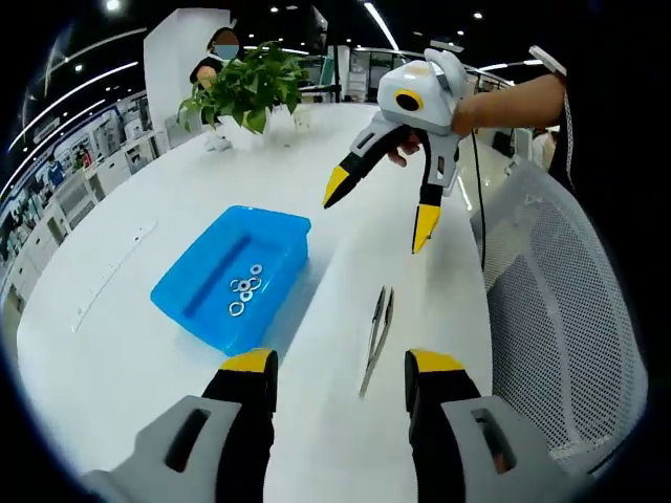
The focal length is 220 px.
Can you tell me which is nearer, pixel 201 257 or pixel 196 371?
pixel 196 371

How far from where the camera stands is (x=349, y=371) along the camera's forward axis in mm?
179

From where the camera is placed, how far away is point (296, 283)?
0.250 meters

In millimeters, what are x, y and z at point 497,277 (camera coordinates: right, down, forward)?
(275, 42, 316)

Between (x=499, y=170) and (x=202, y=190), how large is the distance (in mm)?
3756

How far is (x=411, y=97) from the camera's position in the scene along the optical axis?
15.1 centimetres

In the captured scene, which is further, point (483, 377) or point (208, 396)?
point (483, 377)

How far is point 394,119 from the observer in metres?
0.203

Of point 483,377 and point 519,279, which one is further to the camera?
point 519,279

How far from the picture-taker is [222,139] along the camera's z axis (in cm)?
60.5

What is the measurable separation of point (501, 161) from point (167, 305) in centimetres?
458.8

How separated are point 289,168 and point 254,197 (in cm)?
13.9

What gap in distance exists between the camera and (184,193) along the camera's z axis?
41.5 cm

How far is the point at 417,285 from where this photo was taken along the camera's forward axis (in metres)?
0.249

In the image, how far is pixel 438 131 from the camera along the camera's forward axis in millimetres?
182

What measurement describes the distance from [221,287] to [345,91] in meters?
6.538

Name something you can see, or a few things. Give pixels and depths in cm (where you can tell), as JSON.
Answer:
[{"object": "tweezers", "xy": [374, 343], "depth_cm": 20.0}, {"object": "container", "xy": [200, 304], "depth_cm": 21.6}, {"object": "grey mesh chair", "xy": [555, 304]}]

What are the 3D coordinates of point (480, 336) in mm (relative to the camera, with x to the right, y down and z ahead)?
(155, 92, 196)
